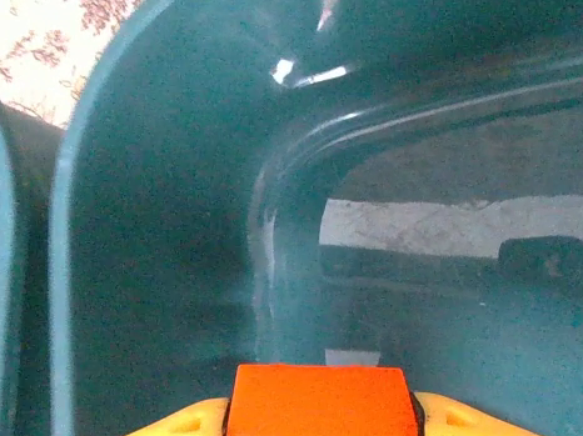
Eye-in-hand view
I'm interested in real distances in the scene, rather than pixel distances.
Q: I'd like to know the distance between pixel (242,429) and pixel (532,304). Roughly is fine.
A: about 81mm
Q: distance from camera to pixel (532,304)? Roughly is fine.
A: about 118mm
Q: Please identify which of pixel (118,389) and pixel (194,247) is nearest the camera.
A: pixel (118,389)
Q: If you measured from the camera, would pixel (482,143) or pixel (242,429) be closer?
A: pixel (242,429)
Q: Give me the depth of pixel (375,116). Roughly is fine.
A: about 138mm
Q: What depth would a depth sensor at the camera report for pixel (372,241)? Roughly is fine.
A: about 138mm
